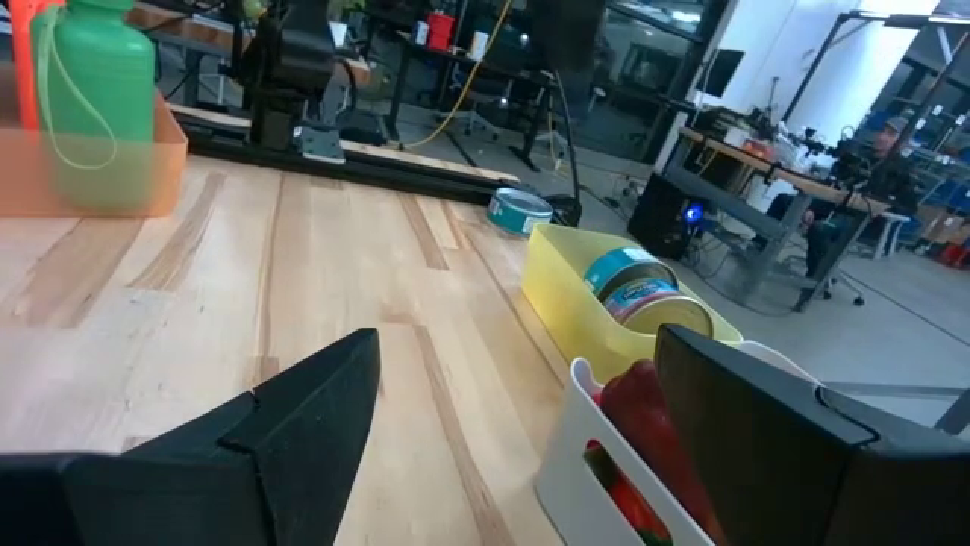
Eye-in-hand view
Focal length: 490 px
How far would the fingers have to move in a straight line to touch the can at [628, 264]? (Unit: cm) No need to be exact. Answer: 33
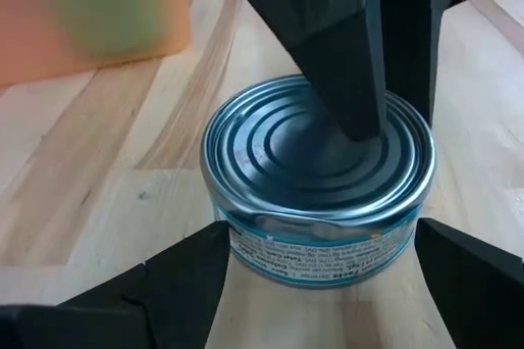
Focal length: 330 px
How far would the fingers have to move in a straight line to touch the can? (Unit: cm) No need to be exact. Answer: 2
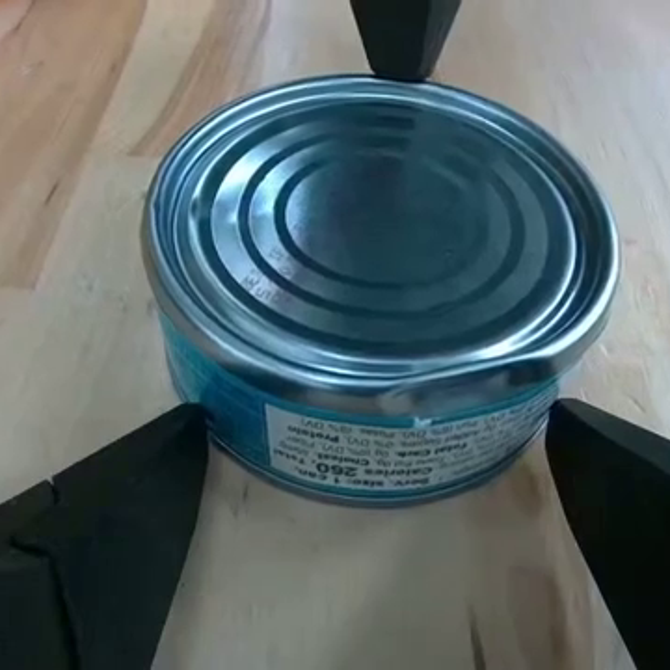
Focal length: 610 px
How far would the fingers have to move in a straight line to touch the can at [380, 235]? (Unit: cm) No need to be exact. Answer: 4
